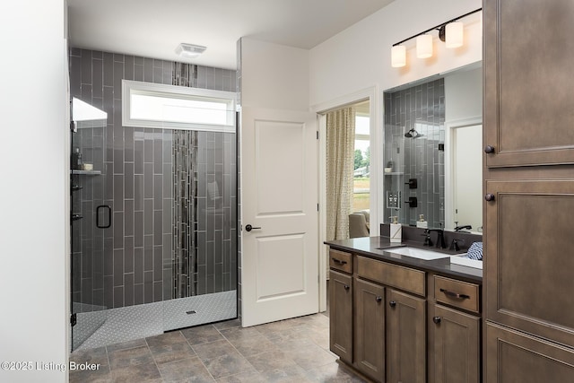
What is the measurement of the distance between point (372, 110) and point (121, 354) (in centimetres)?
293

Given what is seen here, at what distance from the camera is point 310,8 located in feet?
10.1

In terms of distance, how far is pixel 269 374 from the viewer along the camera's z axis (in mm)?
2699

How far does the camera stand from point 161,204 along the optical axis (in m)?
4.25

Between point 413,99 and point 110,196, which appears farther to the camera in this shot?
point 110,196

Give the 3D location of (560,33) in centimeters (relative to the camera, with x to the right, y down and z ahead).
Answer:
(105, -60, 143)

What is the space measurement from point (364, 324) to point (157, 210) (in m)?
2.73

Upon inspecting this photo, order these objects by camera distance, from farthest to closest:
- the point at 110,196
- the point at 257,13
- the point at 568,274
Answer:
the point at 110,196
the point at 257,13
the point at 568,274

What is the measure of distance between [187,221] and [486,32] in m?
3.14

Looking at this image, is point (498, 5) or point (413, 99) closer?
point (498, 5)

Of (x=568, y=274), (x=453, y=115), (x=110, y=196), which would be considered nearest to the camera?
(x=568, y=274)

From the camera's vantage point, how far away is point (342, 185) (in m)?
5.29

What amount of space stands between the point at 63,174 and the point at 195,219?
7.85ft

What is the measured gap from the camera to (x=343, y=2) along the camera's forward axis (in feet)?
9.77

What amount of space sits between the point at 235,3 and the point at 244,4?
0.08 m

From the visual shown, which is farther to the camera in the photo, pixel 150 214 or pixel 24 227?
pixel 150 214

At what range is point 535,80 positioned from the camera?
1511 millimetres

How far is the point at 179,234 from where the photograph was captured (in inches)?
157

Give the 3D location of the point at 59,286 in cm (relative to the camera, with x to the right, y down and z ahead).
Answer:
(-95, 40, 156)

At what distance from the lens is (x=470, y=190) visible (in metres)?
2.43

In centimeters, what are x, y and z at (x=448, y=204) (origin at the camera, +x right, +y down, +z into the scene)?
(112, 9, 259)

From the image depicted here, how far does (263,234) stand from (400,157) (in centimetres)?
156

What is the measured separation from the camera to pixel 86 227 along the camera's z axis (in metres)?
3.61
